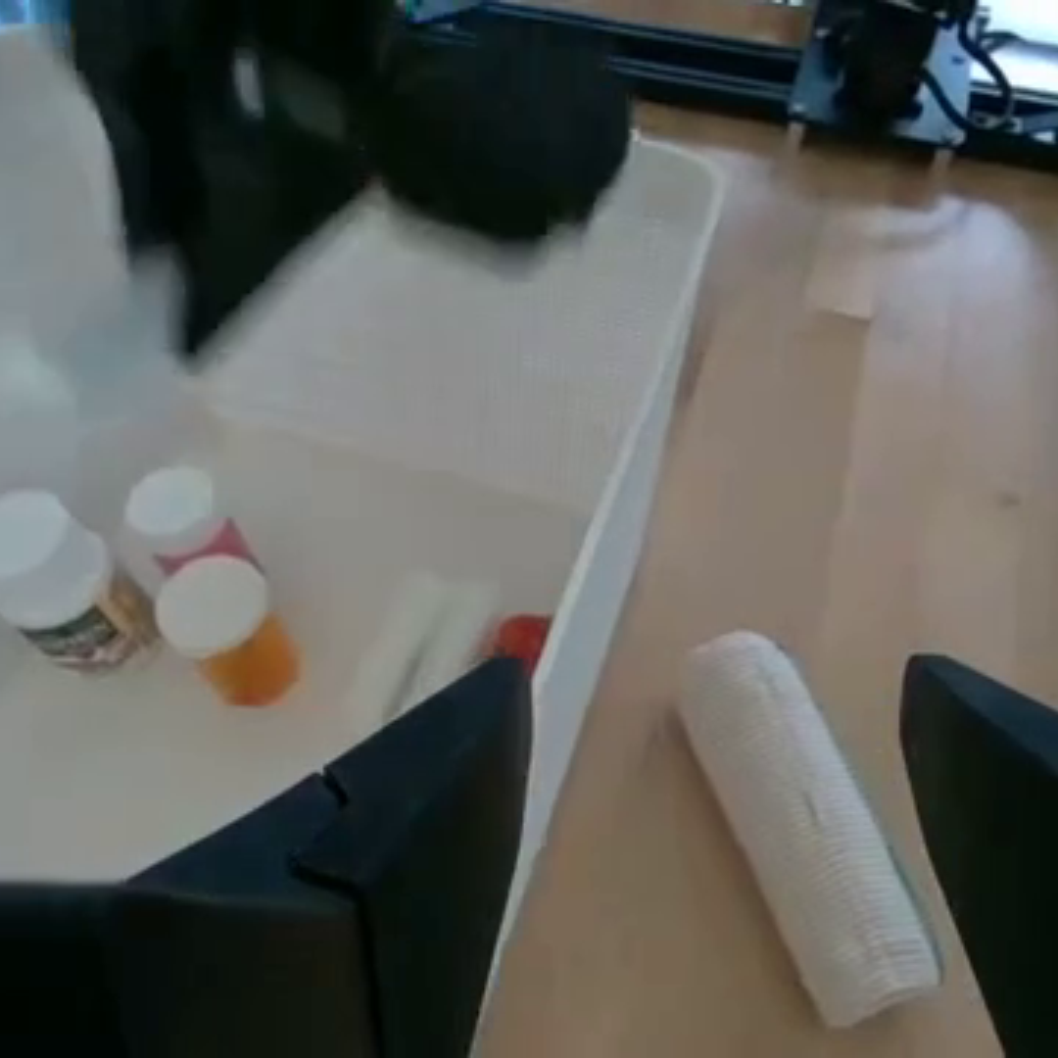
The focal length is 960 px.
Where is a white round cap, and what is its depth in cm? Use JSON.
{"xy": [213, 601], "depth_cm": 40.8}
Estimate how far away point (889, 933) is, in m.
0.35
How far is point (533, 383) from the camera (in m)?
0.46
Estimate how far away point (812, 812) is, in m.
0.38
